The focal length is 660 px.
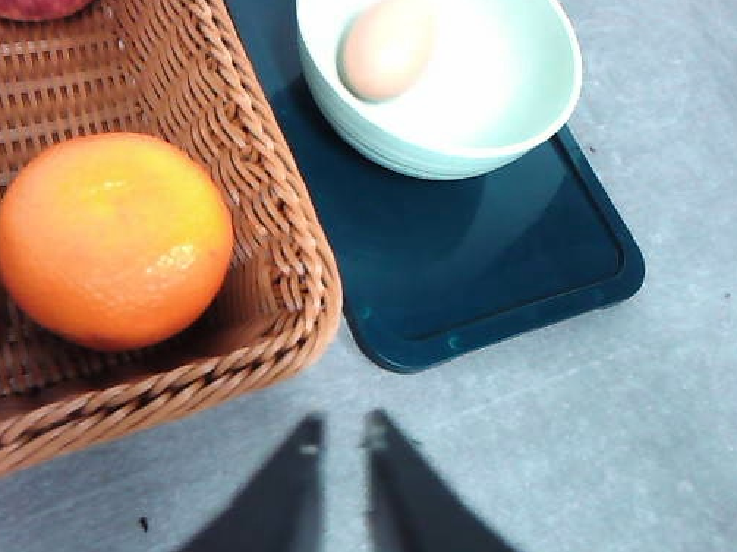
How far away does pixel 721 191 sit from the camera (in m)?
0.404

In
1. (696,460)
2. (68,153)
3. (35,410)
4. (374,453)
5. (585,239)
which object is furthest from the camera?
(585,239)

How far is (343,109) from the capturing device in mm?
280

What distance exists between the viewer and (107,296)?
20.4 cm

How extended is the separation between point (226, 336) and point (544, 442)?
0.497ft

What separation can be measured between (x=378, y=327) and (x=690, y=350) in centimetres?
17.0

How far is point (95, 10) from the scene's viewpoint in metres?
0.310

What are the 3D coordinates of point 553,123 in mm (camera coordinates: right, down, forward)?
(82, -68, 299)

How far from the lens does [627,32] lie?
440 mm

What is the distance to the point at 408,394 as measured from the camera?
291mm

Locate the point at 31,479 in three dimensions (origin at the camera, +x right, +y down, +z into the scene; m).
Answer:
(-0.119, 0.072, 0.235)

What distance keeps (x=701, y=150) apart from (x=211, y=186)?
1.051ft

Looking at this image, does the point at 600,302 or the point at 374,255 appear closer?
the point at 374,255

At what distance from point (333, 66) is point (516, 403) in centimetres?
18.7

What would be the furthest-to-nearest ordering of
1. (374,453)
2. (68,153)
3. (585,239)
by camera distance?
(585,239) → (68,153) → (374,453)

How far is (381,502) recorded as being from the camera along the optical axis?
3.88 inches

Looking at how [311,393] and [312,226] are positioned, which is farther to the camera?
[311,393]

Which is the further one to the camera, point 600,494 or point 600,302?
point 600,302

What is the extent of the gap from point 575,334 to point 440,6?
0.186 m

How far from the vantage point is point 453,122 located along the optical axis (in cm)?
34.7

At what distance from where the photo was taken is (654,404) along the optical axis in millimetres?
327

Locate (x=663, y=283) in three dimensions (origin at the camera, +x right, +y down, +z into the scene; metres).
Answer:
(0.157, 0.004, 0.361)

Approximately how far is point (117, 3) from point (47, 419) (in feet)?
0.686
